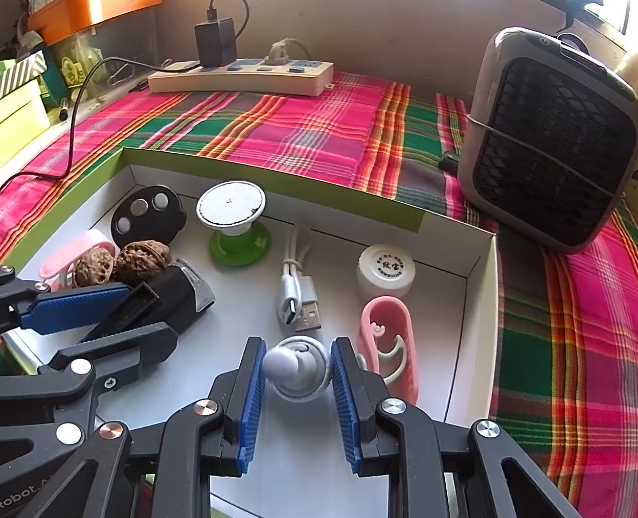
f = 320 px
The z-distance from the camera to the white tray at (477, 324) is 12.3 cm.
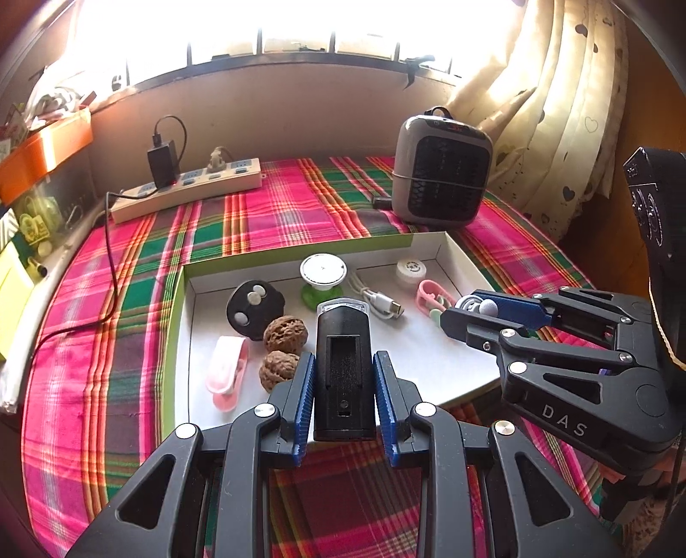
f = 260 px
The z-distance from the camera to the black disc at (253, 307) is 18.0 cm.
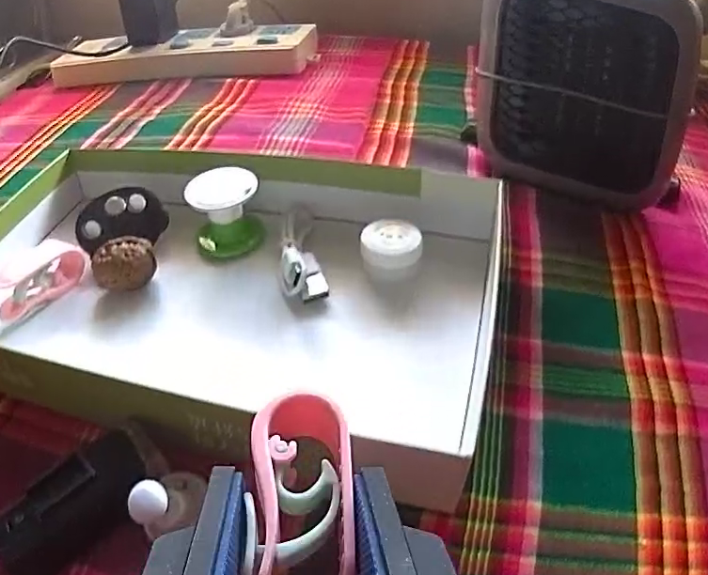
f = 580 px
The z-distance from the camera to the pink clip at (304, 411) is 12.4 cm.
